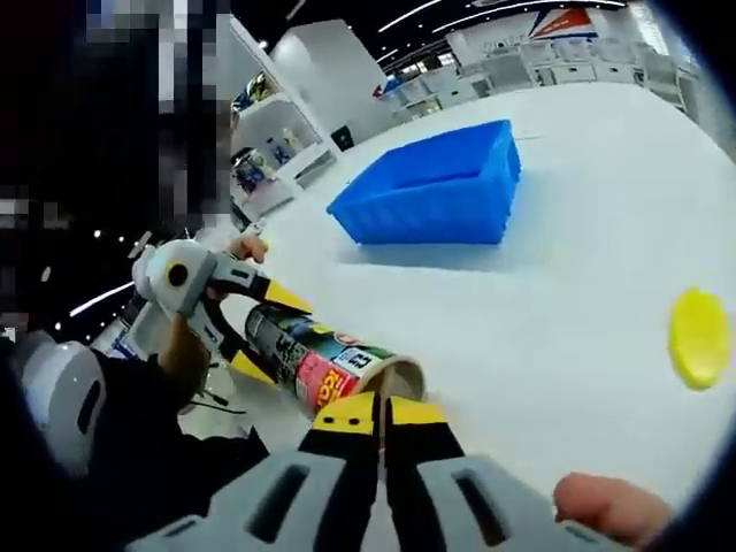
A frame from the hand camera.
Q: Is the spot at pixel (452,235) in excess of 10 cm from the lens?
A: Yes
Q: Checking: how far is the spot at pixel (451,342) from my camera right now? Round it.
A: 18 cm
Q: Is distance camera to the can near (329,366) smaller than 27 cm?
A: Yes
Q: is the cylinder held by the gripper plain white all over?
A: no, it has a colorful printed label
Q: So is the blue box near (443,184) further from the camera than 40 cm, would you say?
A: No
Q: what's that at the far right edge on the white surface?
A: a round yellow object, maybe a lid
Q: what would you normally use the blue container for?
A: holding or storing things
